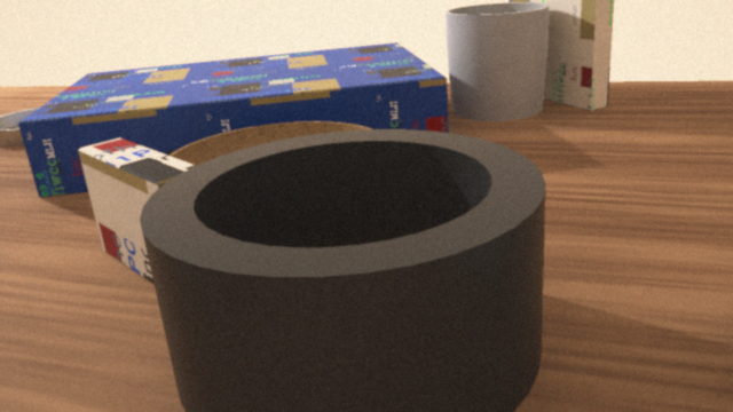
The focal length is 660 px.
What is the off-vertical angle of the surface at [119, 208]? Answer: 0 degrees
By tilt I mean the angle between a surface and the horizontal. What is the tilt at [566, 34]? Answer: 90 degrees
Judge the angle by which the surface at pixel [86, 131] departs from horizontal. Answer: 90 degrees
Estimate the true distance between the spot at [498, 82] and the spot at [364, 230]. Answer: 0.198 meters
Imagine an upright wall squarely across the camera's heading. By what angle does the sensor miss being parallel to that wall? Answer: 22 degrees
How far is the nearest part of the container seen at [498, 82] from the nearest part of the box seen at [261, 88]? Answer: 0.019 meters
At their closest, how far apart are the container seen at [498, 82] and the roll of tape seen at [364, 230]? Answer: 0.182 meters
